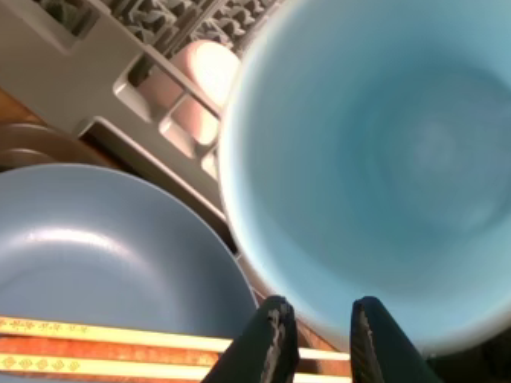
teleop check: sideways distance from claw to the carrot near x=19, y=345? Left: 0.146 metres.
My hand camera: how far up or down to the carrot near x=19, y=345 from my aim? Down: 0.120 metres.
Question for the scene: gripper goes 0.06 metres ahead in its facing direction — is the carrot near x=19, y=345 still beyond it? Yes.
